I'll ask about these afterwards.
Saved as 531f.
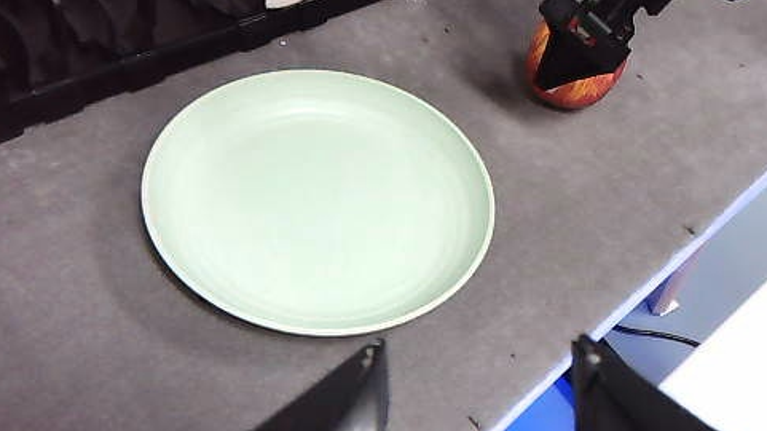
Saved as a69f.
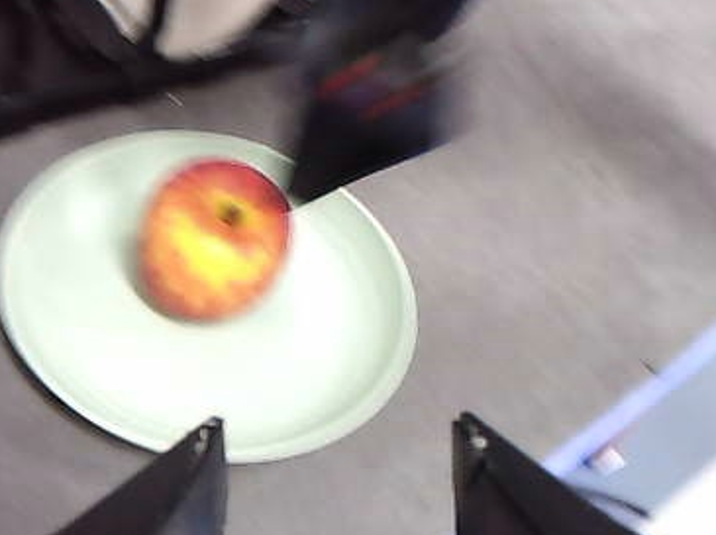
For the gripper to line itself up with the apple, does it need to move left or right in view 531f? right
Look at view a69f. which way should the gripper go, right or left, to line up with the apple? left
